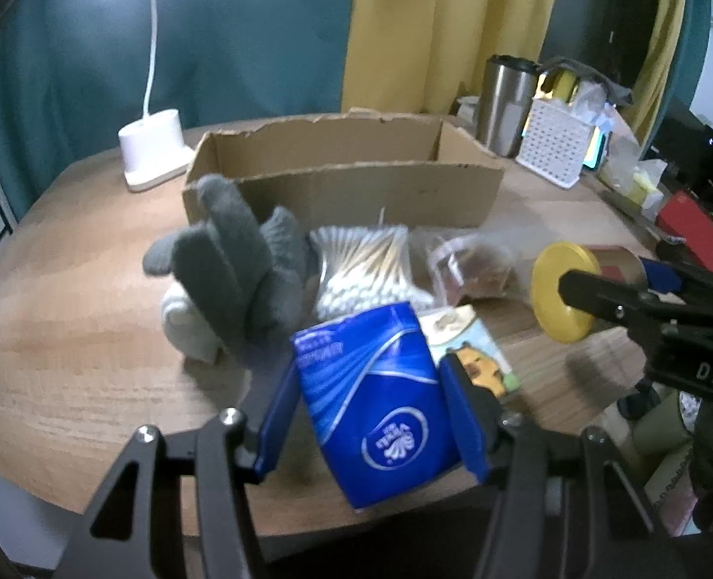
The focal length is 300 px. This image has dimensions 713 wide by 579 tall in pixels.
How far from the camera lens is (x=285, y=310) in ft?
0.472

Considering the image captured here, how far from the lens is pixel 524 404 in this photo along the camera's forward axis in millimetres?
155

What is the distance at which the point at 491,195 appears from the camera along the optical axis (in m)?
0.240

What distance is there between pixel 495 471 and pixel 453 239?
0.162 m

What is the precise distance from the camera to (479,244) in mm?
195

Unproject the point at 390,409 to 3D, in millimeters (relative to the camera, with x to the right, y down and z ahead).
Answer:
(12, 43, 102)

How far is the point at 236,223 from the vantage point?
13.3 centimetres

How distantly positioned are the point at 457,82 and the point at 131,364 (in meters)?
0.724

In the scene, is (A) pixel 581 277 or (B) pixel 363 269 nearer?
(A) pixel 581 277

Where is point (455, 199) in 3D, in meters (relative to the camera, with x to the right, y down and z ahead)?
(0.082, -0.075, 0.233)

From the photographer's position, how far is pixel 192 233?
10.3cm

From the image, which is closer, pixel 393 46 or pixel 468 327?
pixel 468 327

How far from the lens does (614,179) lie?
336 mm

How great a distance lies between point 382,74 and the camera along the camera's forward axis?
1.487ft

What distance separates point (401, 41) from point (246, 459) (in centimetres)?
59.6

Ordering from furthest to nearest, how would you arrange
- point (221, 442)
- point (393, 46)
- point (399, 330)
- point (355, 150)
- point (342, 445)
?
point (393, 46) → point (355, 150) → point (399, 330) → point (342, 445) → point (221, 442)

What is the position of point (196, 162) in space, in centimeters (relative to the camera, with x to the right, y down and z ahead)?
(-12.9, -10.1, 20.1)

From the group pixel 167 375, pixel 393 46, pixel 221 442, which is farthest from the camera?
pixel 393 46

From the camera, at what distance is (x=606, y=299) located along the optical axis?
0.095 metres

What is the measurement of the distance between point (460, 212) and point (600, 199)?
0.335 m

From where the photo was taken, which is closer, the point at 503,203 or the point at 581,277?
the point at 581,277

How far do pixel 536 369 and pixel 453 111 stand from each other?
1.983 feet

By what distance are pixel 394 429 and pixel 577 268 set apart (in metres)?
0.117
